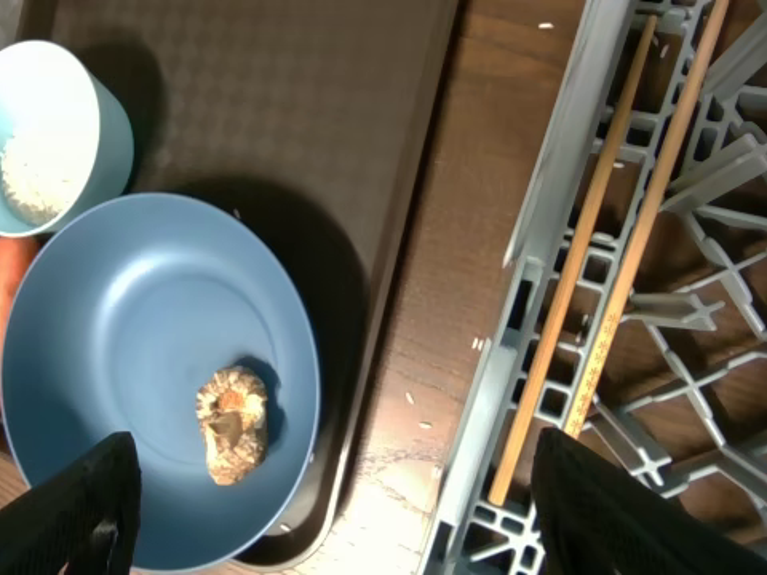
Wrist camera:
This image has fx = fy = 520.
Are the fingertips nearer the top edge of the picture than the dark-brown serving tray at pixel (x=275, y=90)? No.
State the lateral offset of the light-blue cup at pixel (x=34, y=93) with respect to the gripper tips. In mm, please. About 203 millimetres left.
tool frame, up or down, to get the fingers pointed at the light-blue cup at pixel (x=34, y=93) It's up in the gripper's frame.
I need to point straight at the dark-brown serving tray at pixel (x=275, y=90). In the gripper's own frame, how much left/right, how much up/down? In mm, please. It's 41 millimetres left and 48 millimetres up.
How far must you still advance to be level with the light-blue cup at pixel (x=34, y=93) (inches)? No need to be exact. 11 inches or so.
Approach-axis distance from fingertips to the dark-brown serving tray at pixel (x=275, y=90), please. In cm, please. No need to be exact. Something like 26 centimetres.
